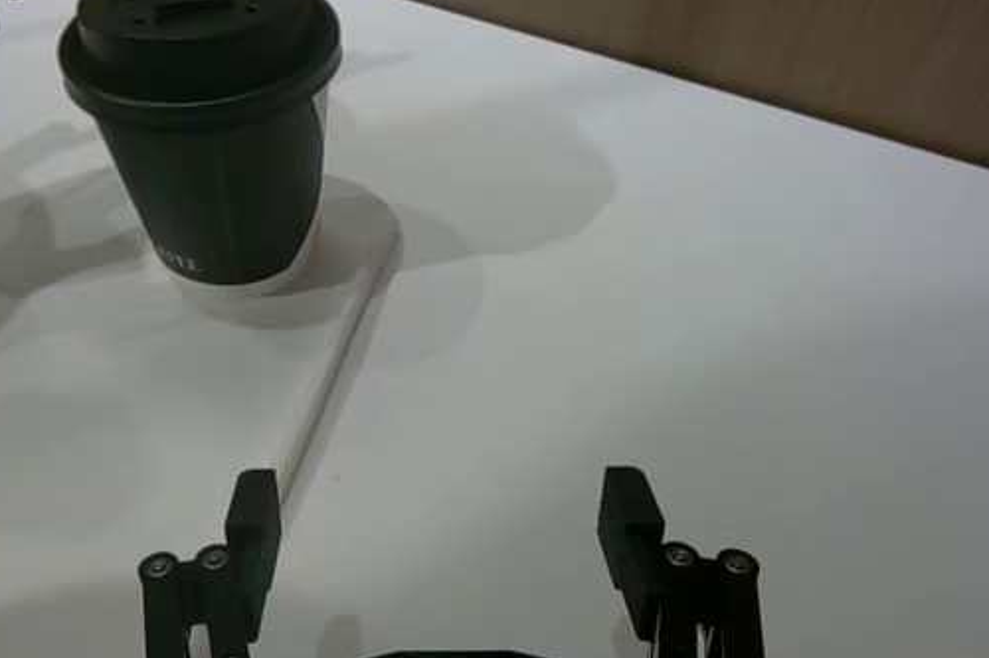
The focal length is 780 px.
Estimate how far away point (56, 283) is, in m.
0.315
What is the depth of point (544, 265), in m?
0.320
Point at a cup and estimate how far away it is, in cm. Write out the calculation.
Position in the image: (206, 133)
Endpoints: (69, 92), (323, 132)
Apparent span = sqrt((323 - 69)^2 + (132 - 92)^2) = 257 px
True span ≈ 8.0 cm
Distance from the camera = focal length * true span / apparent span = 780 * 8.0 / 257 = 24.3 cm
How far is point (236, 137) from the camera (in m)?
0.235
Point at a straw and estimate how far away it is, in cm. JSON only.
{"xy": [333, 360], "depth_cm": 28.8}
